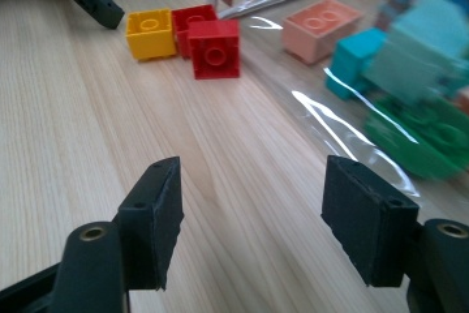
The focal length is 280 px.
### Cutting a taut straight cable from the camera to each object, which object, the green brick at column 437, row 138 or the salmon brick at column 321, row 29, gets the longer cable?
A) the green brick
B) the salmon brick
B) the salmon brick

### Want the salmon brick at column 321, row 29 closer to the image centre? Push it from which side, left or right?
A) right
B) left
A) right

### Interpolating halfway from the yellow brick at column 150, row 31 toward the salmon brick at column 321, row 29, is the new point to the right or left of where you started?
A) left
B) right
B) right

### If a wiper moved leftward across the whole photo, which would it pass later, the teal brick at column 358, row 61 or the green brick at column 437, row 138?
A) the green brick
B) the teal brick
B) the teal brick

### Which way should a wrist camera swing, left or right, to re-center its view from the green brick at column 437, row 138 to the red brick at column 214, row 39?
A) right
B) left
B) left

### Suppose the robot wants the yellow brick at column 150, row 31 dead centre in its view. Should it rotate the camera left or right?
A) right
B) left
B) left

